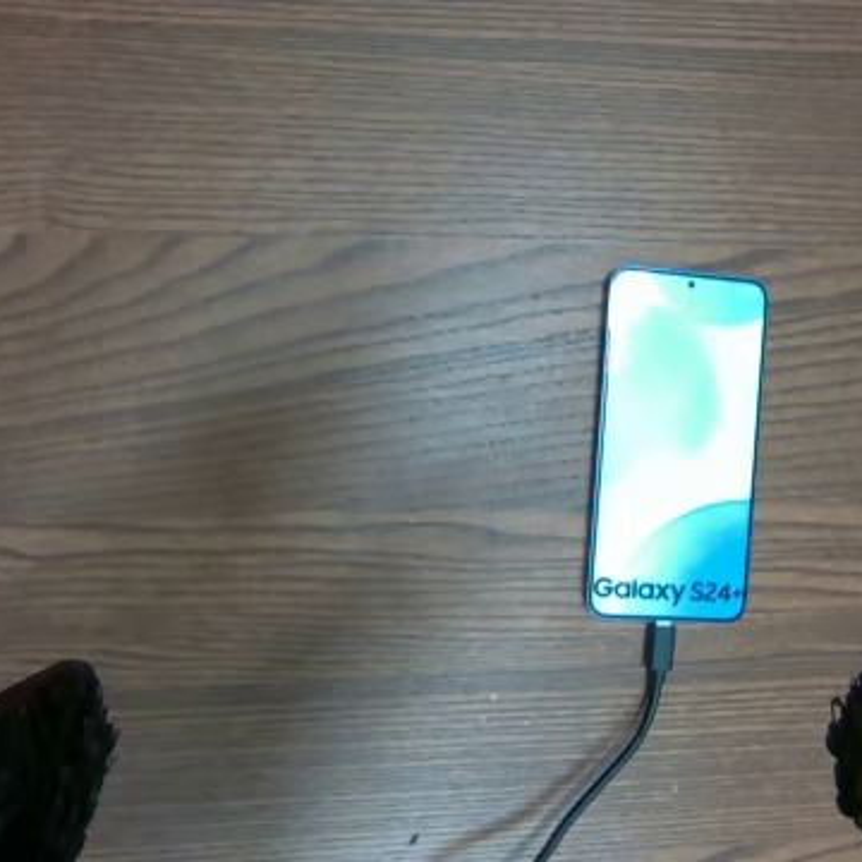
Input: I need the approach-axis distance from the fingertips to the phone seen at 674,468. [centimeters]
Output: About 23.9 cm.
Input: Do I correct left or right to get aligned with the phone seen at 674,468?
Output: Right.
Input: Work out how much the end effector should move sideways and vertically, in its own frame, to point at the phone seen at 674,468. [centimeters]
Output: Right: 8.4 cm and down: 9.8 cm.
